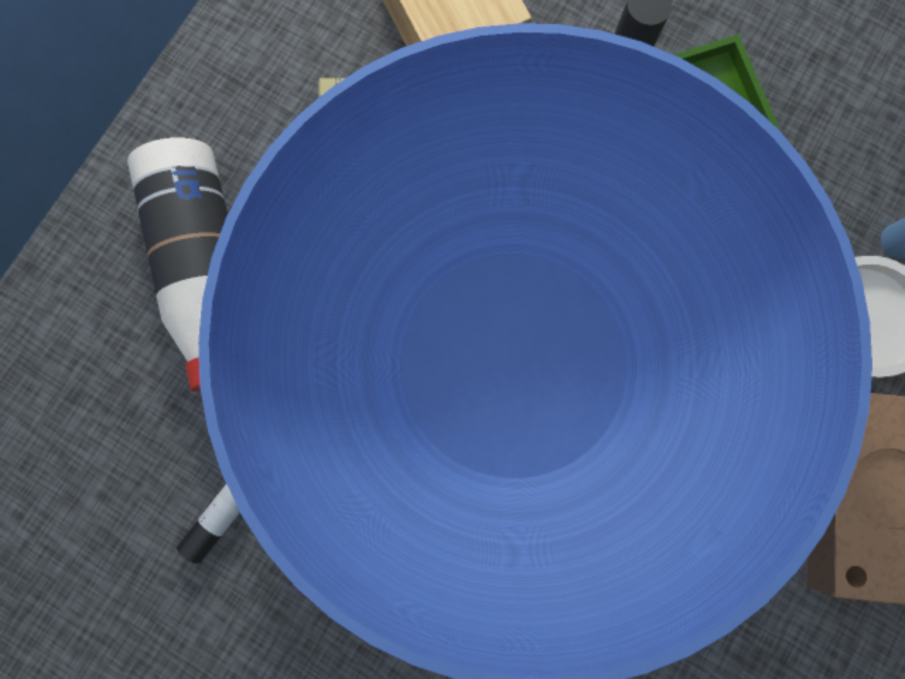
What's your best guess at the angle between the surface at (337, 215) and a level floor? 52°
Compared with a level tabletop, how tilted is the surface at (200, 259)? 23°
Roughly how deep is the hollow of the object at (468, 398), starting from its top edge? 3.9 in
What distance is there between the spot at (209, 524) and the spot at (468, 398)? 5.6 in
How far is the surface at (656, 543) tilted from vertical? 41°
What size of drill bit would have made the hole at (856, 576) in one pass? 0.4 in
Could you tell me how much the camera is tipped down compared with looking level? 81°
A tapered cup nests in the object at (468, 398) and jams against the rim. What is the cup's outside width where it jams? 9.9 in
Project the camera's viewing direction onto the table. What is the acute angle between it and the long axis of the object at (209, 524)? 37°
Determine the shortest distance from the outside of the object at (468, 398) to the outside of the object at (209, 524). 1.7 in
